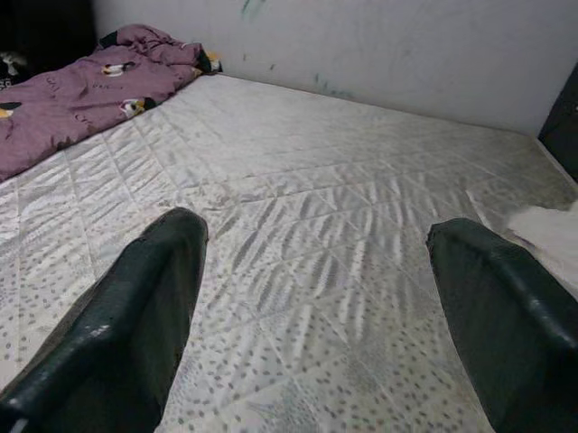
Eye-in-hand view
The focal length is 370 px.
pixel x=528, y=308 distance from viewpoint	0.063 m
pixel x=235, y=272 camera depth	0.627 m
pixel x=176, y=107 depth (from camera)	1.198 m
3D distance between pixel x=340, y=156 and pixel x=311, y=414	0.730 m
